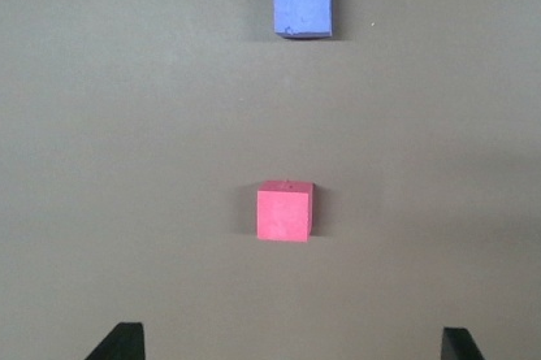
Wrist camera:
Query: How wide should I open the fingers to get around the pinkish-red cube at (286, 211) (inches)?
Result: Around 2.6 inches across.
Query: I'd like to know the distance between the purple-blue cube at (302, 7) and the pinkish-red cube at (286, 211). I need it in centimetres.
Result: About 23.0 centimetres.
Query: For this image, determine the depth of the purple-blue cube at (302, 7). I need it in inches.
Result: Approximately 21.6 inches.
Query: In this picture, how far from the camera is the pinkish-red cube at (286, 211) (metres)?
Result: It's about 0.586 metres away.
